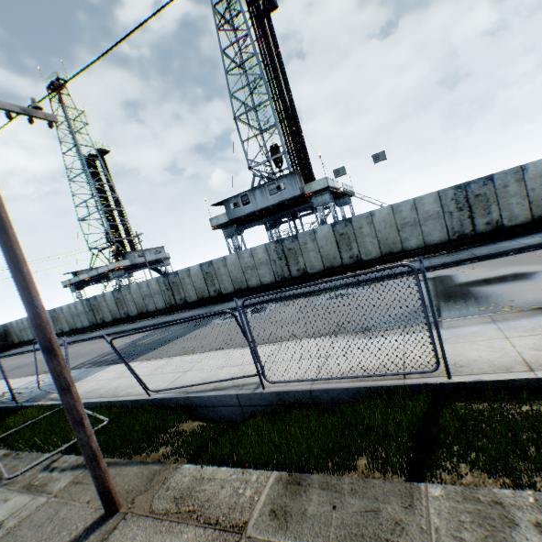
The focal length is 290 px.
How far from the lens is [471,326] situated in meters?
6.65

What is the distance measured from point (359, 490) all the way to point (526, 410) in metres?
2.54

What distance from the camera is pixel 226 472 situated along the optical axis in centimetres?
441

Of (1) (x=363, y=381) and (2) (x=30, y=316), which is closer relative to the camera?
(2) (x=30, y=316)

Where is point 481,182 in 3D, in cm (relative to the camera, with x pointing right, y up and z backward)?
(1097, 461, -1508)

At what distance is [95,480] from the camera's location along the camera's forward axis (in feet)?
13.9

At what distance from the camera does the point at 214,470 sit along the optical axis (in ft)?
14.9

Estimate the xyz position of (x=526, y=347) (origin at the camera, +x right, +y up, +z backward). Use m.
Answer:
(4.69, -1.40, -5.24)

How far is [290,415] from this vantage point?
18.8ft

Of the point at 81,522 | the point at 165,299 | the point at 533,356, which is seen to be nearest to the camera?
the point at 81,522

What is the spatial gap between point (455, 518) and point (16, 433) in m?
11.3

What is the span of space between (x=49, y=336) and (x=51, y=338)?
0.05m

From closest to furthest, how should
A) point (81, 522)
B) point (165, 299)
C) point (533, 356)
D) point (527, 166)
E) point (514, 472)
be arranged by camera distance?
point (514, 472)
point (81, 522)
point (533, 356)
point (527, 166)
point (165, 299)

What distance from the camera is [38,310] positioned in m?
4.07

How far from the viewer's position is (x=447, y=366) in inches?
196

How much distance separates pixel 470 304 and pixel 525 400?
16.3 feet

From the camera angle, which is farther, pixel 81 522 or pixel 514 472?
pixel 81 522

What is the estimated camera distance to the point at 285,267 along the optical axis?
20.5 metres

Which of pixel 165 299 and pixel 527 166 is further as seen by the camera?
pixel 165 299

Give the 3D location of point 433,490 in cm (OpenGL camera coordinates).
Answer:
(181, -243, -316)

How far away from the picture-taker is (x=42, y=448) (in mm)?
7287

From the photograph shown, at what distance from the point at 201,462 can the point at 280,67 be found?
111ft

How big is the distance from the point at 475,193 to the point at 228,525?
58.4ft
